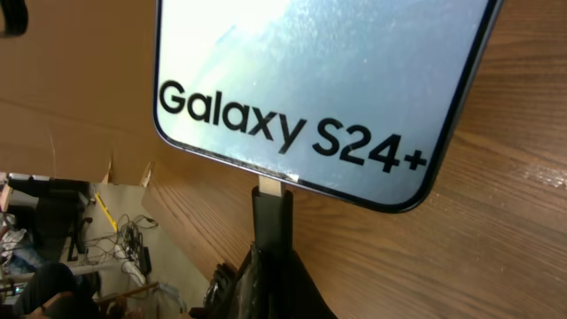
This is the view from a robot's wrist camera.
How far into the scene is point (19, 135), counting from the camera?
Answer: 0.599 metres
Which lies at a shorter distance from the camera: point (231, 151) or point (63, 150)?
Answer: Point (231, 151)
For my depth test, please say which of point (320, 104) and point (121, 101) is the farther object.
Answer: Point (121, 101)
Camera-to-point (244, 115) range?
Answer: 0.073 metres
